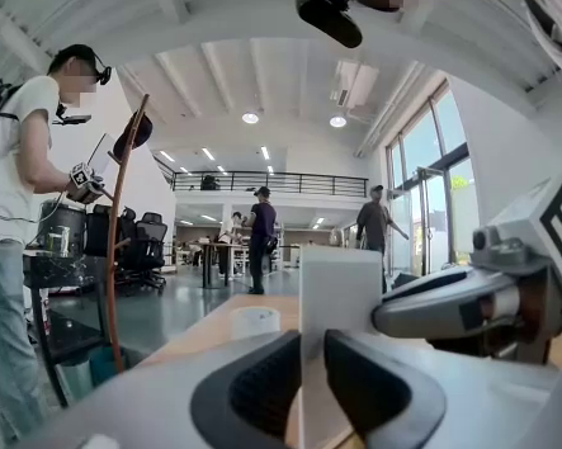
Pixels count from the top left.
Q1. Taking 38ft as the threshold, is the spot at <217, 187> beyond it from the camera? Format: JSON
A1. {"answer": false}

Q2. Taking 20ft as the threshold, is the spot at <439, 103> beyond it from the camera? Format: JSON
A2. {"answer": false}

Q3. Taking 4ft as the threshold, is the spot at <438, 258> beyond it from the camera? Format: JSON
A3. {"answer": true}

